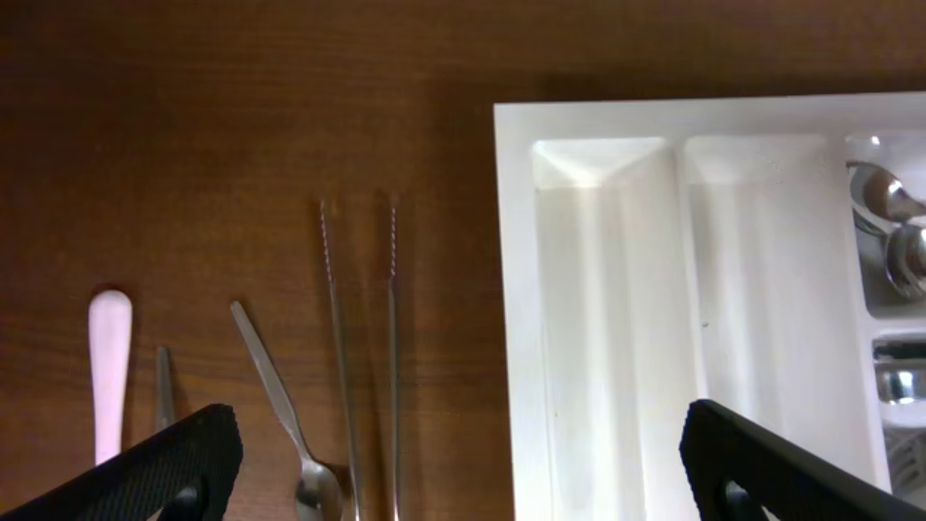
- Suppose the right side of the image were blacked out. Would the spoon @ (320,494) be hidden?
- no
- If detections are sorted by top-left-origin y in ascending order, which comes first, the thin utensil @ (326,232) or the spoon @ (320,494)?
- the thin utensil
